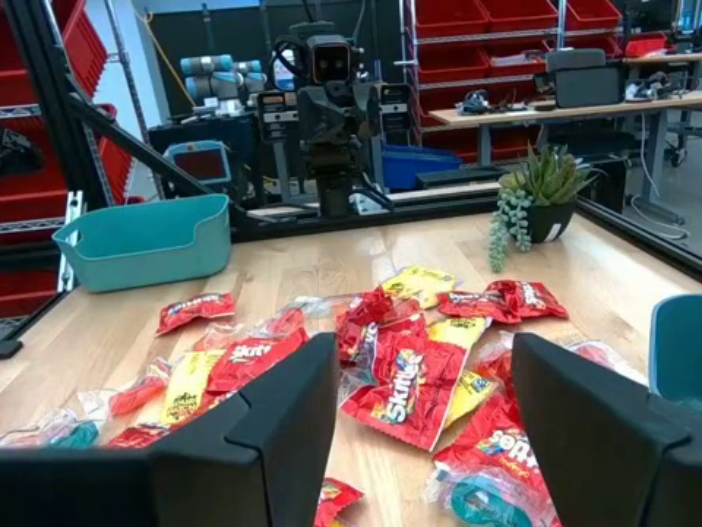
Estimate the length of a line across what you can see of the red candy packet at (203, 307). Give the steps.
Real size ≈ 7.8 cm
Edges: (159, 320), (232, 300)
Size in the image = √((232 − 159)² + (320 − 300)²) = 76 px
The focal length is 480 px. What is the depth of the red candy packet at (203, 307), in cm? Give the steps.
Depth = focal length × real size ÷ size in the image = 480 × 7.8 ÷ 76 = 49.3 cm
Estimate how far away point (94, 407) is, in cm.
37.3
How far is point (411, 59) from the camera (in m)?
2.888
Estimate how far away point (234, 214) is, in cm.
72.6
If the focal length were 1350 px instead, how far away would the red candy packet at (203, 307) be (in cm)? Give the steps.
Depth = focal length × real size ÷ size in the image = 1350 × 7.8 ÷ 76 = 138.6 cm
